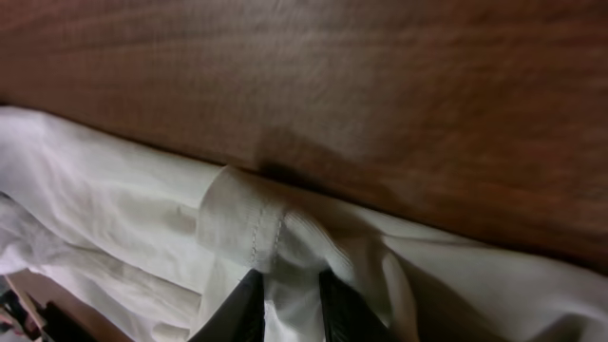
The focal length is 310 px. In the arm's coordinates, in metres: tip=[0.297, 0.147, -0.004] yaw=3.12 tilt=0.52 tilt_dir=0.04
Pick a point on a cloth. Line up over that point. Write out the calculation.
Cloth: pixel (159, 222)
Where the gripper would land: (300, 283)
Offset right in the picture ~ -0.074 m
Offset up in the picture ~ -0.008 m (measured parallel to the ground, though from here the point appears above the landing spot)
Picture right, in the arm's axes = (cos(yaw), sin(yaw)) = (cos(3.12), sin(3.12)) = (-1.000, 0.022)
Picture up, in the arm's axes = (-sin(yaw), cos(yaw)) = (-0.022, -1.000)
Move = offset right * picture right + offset up * picture up = -0.074 * (-1.000, 0.022) + (-0.008) * (-0.022, -1.000) = (0.074, 0.006) m
Goal = tip + move = (0.297, 0.147) + (0.074, 0.006) = (0.371, 0.153) m
Distance to move = sqrt(0.074**2 + 0.006**2) = 0.074 m
Lined up before moving (within 0.02 m)? 0.074 >= 0.02, so no
